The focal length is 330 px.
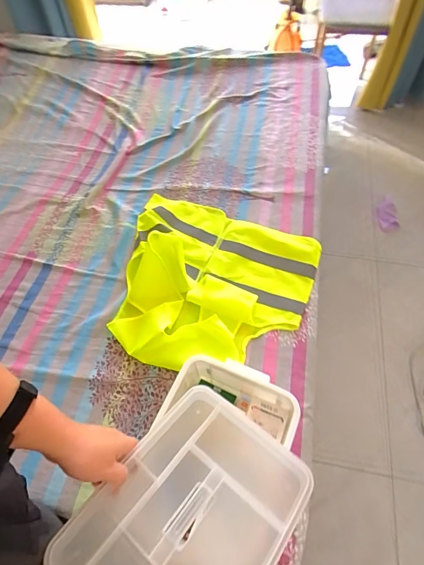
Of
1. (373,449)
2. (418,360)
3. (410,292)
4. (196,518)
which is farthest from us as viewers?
(410,292)

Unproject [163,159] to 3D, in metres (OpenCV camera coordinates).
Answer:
(-0.165, -0.421, 1.145)

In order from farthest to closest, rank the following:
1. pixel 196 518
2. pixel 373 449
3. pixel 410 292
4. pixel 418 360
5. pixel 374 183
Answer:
pixel 374 183
pixel 410 292
pixel 418 360
pixel 373 449
pixel 196 518

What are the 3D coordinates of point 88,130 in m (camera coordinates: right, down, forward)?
(-0.458, -0.567, 1.241)

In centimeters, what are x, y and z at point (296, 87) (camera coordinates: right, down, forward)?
(34.2, -78.8, 135.0)

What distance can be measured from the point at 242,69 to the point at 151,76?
0.391 metres

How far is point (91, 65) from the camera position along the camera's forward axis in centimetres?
142.0

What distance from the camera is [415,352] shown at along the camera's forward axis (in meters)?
1.180

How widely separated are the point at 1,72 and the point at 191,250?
1303 mm

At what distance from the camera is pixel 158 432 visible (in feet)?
1.606

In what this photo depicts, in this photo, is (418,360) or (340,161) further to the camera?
(340,161)

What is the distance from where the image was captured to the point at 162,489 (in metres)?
0.507

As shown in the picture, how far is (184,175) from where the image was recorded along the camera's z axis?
1109 mm

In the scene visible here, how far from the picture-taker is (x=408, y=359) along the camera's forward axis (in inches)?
45.89

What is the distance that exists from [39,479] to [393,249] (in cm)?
148.8

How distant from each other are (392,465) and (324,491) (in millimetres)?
223

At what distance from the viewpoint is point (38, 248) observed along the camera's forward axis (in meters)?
0.987

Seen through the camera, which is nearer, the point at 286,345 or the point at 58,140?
the point at 286,345

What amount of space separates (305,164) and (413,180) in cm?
78.7

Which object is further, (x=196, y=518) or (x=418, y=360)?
(x=418, y=360)

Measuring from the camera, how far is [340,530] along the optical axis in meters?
0.948

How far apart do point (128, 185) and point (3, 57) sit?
99.3 cm

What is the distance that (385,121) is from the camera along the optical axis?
70.22 inches
